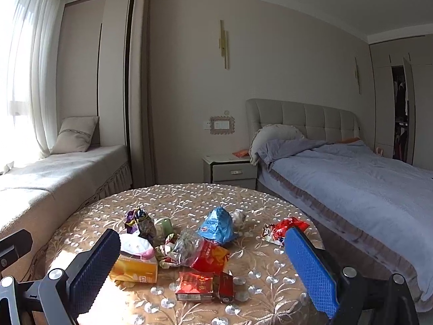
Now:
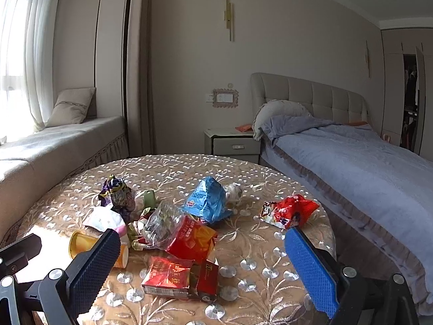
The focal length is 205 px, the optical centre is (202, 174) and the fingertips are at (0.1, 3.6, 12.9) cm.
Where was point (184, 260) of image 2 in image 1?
[206, 273]
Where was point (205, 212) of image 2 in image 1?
[217, 236]
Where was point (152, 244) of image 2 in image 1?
[178, 263]
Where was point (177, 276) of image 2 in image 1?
[203, 284]
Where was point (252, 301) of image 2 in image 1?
[260, 300]
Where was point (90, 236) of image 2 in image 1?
[124, 259]
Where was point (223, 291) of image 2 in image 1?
[237, 295]
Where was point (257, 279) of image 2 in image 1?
[262, 284]
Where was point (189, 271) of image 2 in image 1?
[212, 280]
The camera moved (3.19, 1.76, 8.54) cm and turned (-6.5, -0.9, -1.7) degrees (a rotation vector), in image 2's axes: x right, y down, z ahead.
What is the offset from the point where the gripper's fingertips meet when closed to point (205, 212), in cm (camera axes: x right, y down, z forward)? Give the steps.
Match in image 1: (217, 236)
Lens distortion: too large to triangulate
Depth ~ 36.0 cm
Right of the camera = (x - centre x) * depth / focal length = (205 - 202) * 36.0 / 205 = 0.5 cm
Down from the camera = (y - centre y) * depth / focal length = (212 - 174) * 36.0 / 205 = 6.7 cm
From the fingertips = (right, down, depth) - fingertips = (0.5, 6.7, 36.0) - (0.1, 3.6, 12.9) = (0.4, 3.1, 23.1) cm
Is that point where the fingertips would close? no
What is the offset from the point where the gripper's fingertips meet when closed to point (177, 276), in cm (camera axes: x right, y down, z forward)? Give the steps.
Match in image 1: (203, 284)
Lens distortion: too large to triangulate
Depth ~ 22.4 cm
Right of the camera ~ -3.0 cm
Down from the camera ~ 12.2 cm
From the fingertips = (right, down, depth) - fingertips = (-3.0, 12.2, 22.4) - (0.1, 3.6, 12.9) = (-3.1, 8.6, 9.5) cm
Is that point where the fingertips would close? no
